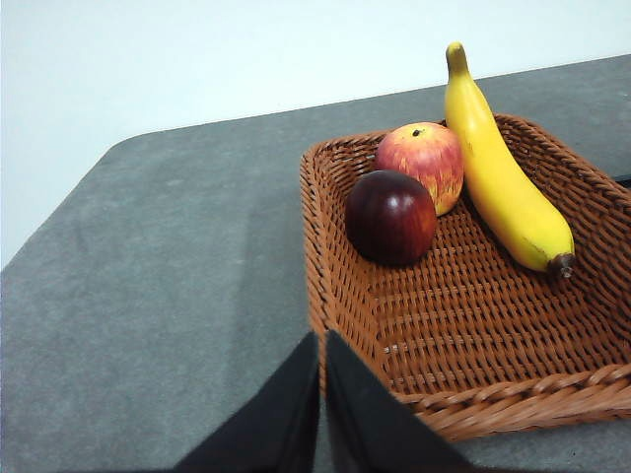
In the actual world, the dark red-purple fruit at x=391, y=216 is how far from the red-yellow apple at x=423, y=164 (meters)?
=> The distance is about 0.057 meters.
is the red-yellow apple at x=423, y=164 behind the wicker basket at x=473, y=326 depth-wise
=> Yes.
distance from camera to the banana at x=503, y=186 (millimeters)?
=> Roughly 317 millimeters.
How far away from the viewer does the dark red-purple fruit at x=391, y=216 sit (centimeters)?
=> The dark red-purple fruit at x=391, y=216 sits about 29.6 centimeters away.
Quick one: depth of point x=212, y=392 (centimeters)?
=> Its depth is about 26.5 centimeters.
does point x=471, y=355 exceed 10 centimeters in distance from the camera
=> Yes.
